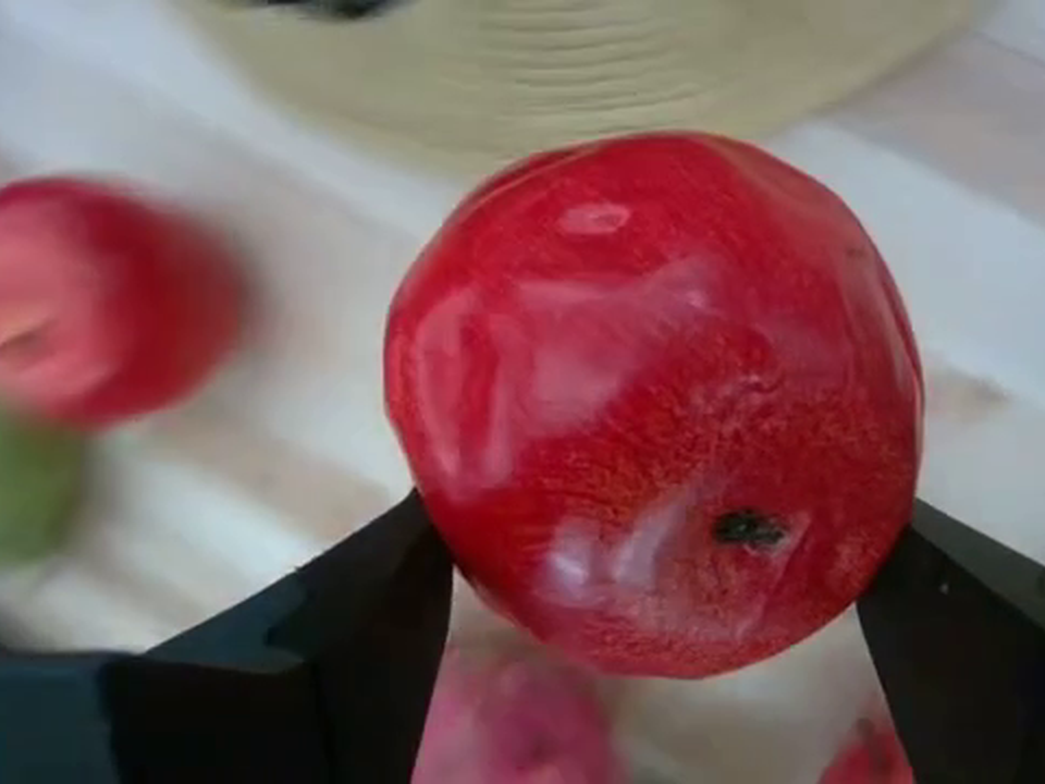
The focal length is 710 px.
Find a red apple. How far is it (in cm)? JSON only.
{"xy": [654, 393], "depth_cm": 7.2}
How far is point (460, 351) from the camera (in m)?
0.078
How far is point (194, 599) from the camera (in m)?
0.333
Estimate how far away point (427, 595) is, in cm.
8.8
